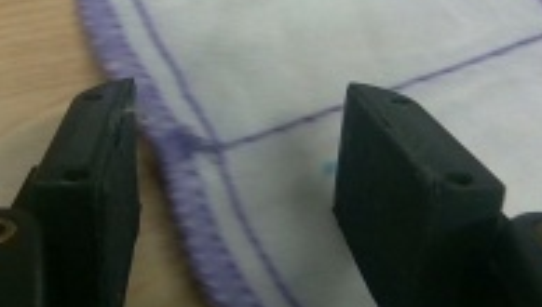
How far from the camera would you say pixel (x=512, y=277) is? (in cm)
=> 6.8 centimeters.
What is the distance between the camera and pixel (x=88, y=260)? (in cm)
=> 7.0 centimeters.
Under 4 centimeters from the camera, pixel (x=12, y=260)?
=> No.
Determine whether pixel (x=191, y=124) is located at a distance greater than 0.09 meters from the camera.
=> Yes.
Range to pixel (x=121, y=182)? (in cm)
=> 8.1 centimeters.
